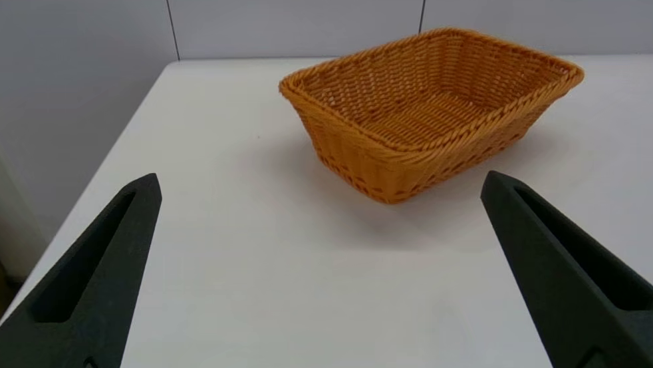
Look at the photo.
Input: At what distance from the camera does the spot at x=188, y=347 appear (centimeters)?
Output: Roughly 29.6 centimetres
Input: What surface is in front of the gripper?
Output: A plain white tabletop
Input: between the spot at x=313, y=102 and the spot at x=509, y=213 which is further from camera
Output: The spot at x=313, y=102
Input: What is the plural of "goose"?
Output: Geese
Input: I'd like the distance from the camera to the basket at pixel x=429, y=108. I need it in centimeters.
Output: Roughly 58.0 centimetres
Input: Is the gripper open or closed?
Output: It is open
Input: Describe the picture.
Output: An empty orange-brown woven basket sits on a white table, with two dark gripper fingers at the sides of the view.
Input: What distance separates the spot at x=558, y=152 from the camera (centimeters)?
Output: Roughly 51.0 centimetres
